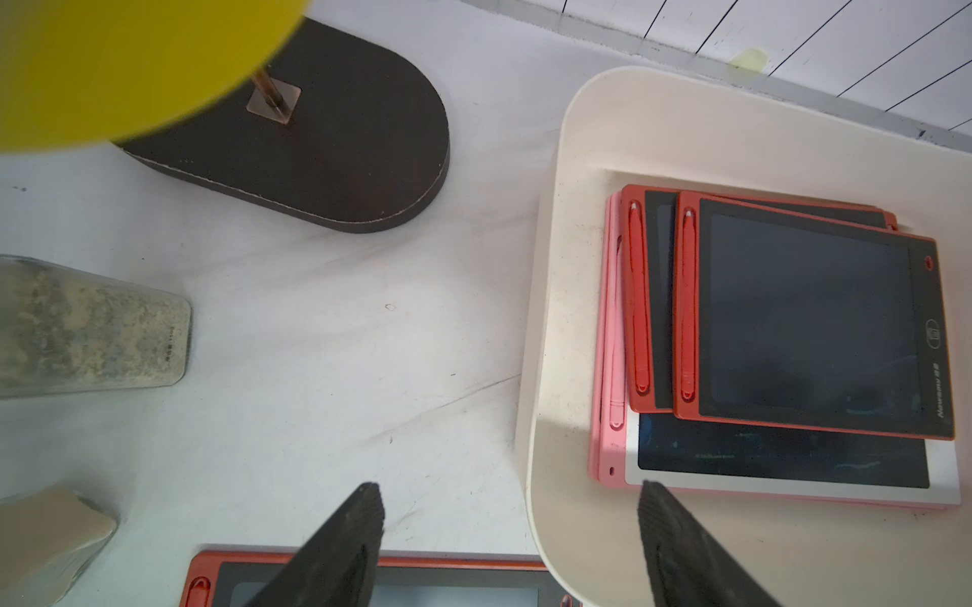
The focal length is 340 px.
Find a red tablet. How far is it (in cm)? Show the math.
Position in the image: (808, 342)
Opposite edges: (806, 428), (823, 218)
Apparent size = sqrt((823 - 806)^2 + (428 - 218)^2) = 211 px
Real size: about 14.6 cm
Depth = focal length * real size / apparent size = 340 * 14.6 / 211 = 23.5 cm
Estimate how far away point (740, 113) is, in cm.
20.2
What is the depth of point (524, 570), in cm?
20.9
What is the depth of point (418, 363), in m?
0.220
